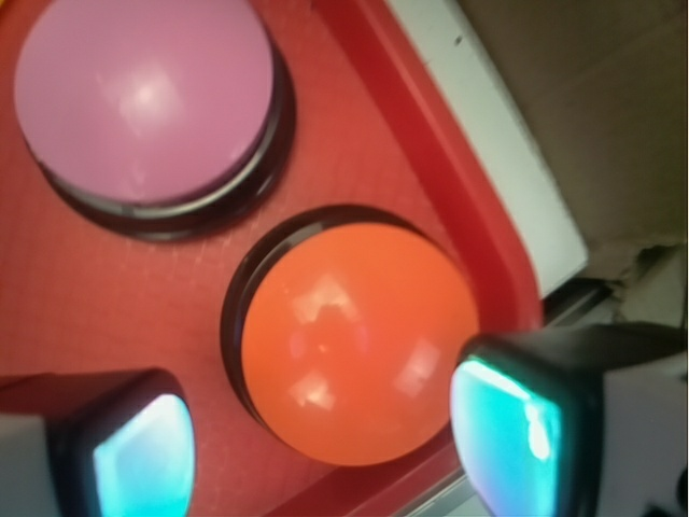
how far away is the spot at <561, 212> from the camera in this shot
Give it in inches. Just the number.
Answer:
6.0
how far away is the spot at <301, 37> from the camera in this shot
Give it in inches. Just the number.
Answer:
5.0
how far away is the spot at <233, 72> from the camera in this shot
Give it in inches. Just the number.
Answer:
3.9
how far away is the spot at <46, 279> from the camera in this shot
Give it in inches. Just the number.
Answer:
4.4
